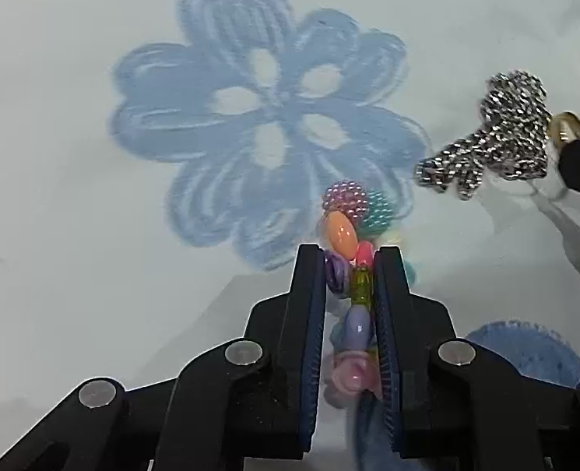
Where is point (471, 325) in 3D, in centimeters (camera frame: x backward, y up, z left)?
(-14.2, -3.0, -5.5)

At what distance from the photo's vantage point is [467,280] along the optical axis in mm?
149

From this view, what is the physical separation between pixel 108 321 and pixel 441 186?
11.6 centimetres

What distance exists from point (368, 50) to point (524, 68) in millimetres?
76

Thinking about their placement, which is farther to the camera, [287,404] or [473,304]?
[473,304]

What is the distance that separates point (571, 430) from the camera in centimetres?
6.6

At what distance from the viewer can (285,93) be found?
16.2 centimetres

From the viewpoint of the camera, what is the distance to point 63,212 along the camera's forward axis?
0.134m

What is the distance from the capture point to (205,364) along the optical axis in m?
0.083

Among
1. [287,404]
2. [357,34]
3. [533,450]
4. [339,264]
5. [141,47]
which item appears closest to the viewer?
[533,450]

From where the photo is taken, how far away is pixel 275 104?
0.528 ft

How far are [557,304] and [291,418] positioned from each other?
11.8 centimetres

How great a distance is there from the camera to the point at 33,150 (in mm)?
137

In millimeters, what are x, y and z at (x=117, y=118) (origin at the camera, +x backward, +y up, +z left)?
(-147, 36, 57)

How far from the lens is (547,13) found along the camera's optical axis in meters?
0.202

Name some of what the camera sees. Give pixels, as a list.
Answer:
- bead bracelet [354, 251]
- chain [498, 138]

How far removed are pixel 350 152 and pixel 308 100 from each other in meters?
0.024

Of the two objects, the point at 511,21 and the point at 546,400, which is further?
the point at 511,21
